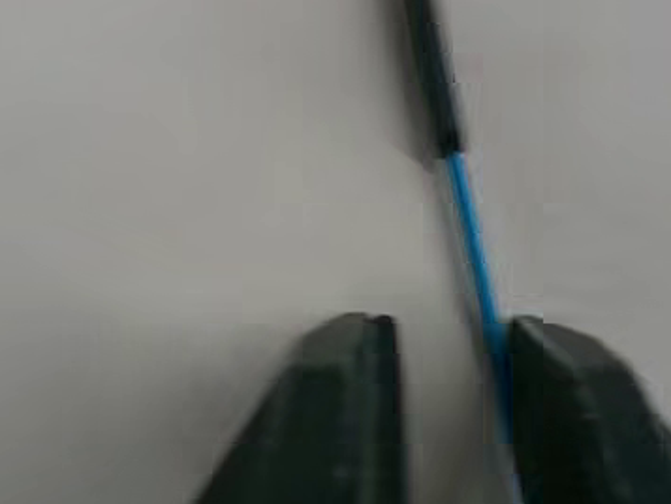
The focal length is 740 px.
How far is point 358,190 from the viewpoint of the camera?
0.342 feet

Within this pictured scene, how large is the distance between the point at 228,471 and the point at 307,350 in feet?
0.06

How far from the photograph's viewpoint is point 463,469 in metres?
0.10

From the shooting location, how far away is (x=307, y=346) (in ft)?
0.28

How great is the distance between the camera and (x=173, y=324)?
0.10 meters

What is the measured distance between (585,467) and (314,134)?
0.199 ft

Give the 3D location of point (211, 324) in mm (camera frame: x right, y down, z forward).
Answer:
(-16, 10, 99)

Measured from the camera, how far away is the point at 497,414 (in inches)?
3.94

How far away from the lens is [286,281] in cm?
10.1

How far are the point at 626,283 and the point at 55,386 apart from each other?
3.09 inches

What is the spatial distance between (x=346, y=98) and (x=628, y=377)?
2.22 inches

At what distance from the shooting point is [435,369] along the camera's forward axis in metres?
0.10

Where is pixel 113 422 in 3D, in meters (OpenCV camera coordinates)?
(-0.027, 0.021, 0.093)

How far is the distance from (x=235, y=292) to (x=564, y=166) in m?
0.05

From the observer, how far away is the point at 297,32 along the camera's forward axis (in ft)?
0.36

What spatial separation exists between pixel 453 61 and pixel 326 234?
0.03 meters

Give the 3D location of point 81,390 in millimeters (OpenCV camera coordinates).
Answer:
(-31, 17, 94)

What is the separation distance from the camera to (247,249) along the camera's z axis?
0.10m
